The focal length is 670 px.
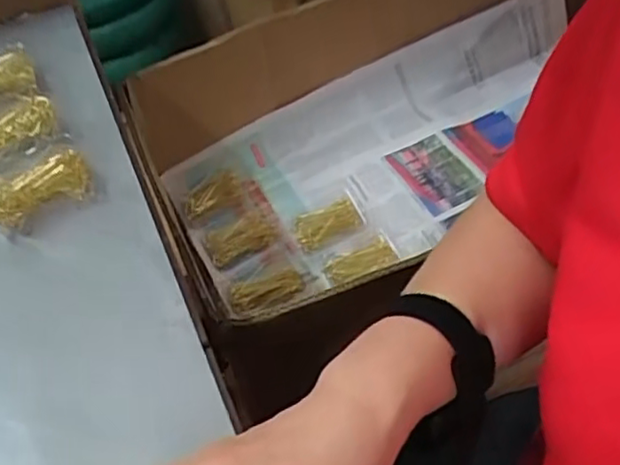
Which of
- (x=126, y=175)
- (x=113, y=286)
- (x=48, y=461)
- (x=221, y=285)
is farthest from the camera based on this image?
(x=221, y=285)

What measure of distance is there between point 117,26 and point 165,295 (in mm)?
998

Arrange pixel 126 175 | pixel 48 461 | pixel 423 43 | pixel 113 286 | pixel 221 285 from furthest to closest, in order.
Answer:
pixel 423 43, pixel 221 285, pixel 126 175, pixel 113 286, pixel 48 461

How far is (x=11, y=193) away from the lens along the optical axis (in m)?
0.450

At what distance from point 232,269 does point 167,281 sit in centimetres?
28.4

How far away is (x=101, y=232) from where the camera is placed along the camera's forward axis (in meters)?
0.455

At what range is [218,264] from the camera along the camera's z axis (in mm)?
713

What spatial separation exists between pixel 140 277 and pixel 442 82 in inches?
20.42

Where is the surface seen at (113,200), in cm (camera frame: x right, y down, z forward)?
(-13.9, -2.3, 47.3)

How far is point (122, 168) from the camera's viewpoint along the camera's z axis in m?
0.495

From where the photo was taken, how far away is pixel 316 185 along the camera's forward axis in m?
0.762

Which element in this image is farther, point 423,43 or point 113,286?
point 423,43

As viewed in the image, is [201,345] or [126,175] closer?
[201,345]

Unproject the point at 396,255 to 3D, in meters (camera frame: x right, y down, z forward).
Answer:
(0.091, 0.024, 0.698)

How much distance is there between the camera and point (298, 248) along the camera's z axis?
0.717 m

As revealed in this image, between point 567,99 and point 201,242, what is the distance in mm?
470

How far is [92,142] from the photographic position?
0.519 metres

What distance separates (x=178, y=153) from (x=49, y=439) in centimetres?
55.5

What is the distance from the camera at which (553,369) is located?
0.971ft

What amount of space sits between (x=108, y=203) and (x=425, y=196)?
1.254 feet

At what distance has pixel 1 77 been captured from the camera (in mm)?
549

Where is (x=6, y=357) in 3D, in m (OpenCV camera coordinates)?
(-0.180, 0.074, 0.398)

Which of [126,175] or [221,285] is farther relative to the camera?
[221,285]
